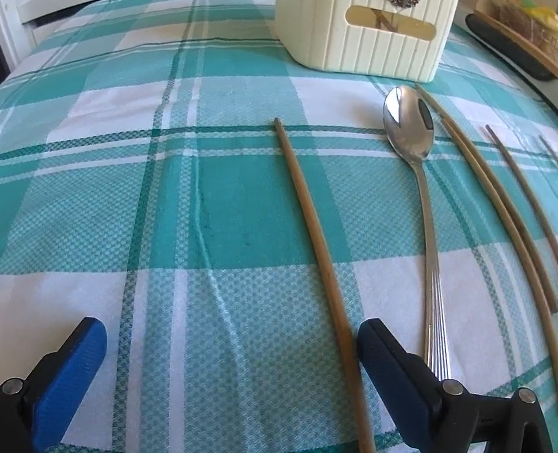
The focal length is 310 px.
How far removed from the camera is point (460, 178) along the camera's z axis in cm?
18.4

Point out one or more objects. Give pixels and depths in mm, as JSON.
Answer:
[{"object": "holder", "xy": [366, 21], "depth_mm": 211}, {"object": "single chopstick", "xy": [318, 249], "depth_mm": 135}, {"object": "spoon", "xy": [427, 225], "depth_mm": 154}]

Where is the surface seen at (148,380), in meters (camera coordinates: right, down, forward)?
(-0.046, 0.056, 0.094)

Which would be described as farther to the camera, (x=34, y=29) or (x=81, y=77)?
(x=34, y=29)

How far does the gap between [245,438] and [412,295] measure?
0.093 m

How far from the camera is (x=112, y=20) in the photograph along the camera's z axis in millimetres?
340

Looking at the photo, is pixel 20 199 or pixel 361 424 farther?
pixel 20 199

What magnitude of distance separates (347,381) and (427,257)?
0.075 meters

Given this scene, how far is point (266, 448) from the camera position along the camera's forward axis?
87mm

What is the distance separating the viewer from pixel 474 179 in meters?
0.187

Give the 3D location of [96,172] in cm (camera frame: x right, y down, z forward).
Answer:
(-10.3, -3.2, 15.1)

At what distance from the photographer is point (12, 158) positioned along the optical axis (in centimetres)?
15.1

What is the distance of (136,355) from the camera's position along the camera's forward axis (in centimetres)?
9.9

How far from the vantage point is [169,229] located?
0.134 meters

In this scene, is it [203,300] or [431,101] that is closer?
[203,300]

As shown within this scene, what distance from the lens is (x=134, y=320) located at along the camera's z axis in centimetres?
10.7

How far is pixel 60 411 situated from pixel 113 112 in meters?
0.195

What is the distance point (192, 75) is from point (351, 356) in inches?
8.99
